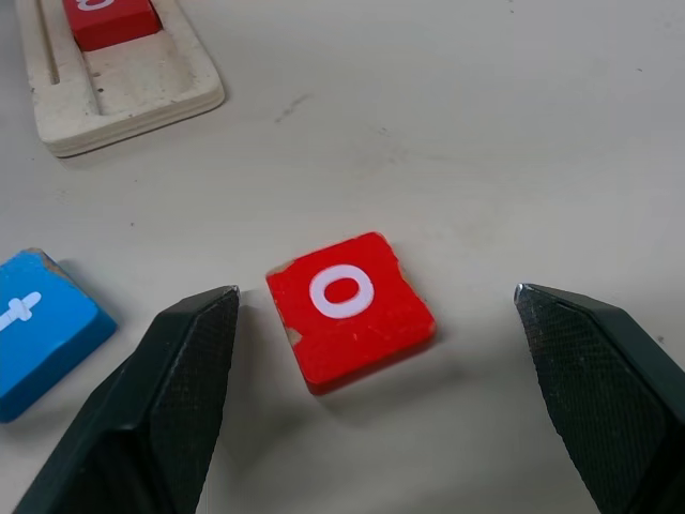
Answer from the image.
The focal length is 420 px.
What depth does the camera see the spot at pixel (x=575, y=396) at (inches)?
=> 3.0
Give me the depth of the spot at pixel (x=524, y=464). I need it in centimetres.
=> 8.2
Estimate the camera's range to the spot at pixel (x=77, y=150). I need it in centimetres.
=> 13.5
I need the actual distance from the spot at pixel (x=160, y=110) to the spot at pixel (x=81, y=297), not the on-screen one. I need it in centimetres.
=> 7.1
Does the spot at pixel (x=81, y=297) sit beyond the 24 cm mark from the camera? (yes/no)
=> No
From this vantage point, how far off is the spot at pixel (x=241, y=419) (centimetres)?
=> 9.0
